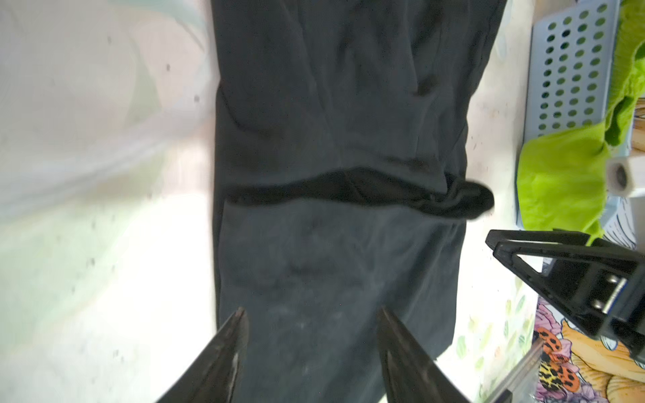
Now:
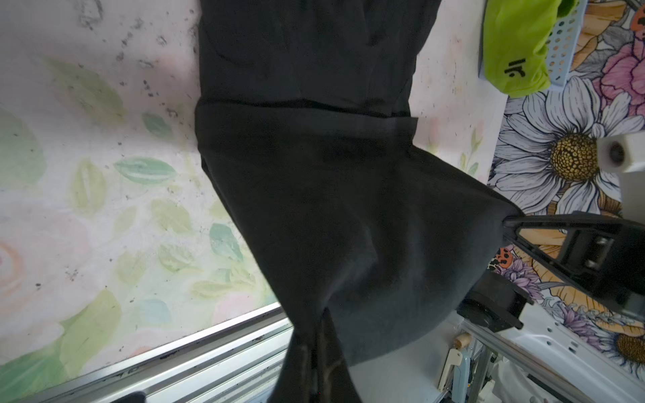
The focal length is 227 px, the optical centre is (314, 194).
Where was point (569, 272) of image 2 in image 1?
moved
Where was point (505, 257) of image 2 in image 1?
[569, 379]
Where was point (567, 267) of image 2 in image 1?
moved
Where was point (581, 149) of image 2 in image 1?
out of view
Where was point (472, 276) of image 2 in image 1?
moved
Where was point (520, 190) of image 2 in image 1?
hidden
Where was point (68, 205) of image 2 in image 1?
out of view
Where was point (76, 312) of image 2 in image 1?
out of view
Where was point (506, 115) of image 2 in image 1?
hidden
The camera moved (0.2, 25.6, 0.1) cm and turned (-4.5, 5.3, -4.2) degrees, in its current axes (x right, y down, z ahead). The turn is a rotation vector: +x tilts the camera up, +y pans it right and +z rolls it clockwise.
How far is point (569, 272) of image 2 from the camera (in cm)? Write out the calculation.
Same point in image 1: it moved, so can't triangulate
Depth by eye: about 20.5 cm
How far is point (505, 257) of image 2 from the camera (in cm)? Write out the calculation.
Same point in image 1: (569, 379)
Lens distortion: small, but non-square pixels can throw off triangulation
Depth by eye: about 65.2 cm
